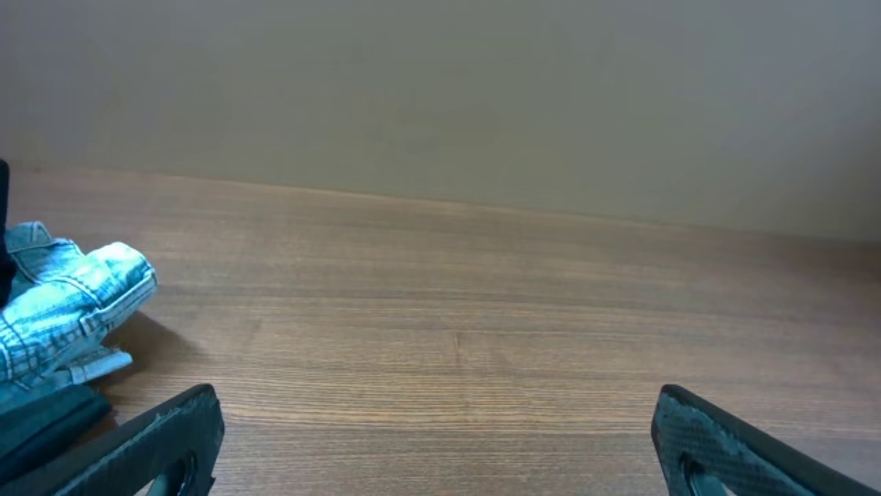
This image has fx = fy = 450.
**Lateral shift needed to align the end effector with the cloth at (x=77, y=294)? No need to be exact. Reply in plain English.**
212 mm to the left or so.

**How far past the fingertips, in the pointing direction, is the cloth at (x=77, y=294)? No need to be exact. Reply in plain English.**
Around 149 mm to go.

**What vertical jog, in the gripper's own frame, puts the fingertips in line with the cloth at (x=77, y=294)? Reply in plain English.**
Move the gripper 65 mm down.

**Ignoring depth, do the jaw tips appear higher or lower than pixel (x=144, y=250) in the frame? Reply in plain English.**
In the frame, the jaw tips appear lower than pixel (x=144, y=250).

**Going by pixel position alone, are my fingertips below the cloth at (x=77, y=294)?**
Yes.

